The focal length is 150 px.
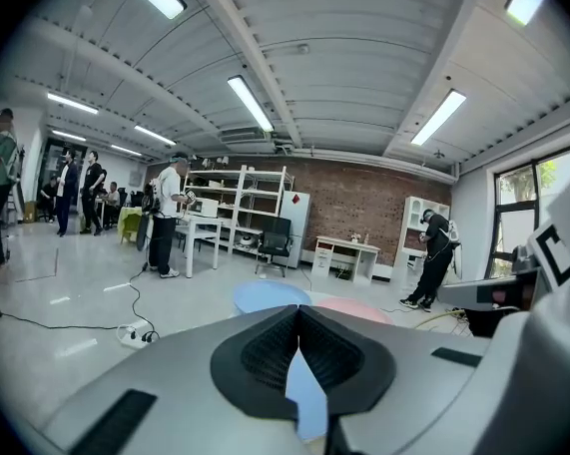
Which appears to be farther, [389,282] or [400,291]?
[389,282]

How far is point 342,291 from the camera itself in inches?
81.49

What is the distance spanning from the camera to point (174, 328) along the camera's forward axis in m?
0.85

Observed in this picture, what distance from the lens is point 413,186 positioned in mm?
2593

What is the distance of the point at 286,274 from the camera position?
2.49 meters

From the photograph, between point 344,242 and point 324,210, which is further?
point 324,210

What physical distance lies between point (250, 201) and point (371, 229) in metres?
2.87

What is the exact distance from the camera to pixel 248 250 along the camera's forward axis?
3.05 metres

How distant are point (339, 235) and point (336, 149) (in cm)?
205.4

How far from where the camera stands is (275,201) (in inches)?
137.52

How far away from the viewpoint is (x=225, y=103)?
2245 mm

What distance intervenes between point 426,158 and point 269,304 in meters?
4.01

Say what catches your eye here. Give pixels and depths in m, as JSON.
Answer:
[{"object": "blue plate", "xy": [269, 295], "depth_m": 0.479}]

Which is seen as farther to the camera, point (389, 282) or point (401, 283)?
point (389, 282)

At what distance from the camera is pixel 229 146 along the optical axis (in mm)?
3484

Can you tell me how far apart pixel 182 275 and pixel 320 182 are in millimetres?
3090

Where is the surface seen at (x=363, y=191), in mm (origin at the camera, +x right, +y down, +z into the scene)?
(1680, -794, 2946)

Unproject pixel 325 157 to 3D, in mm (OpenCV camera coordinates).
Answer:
(862, -1521, 3006)
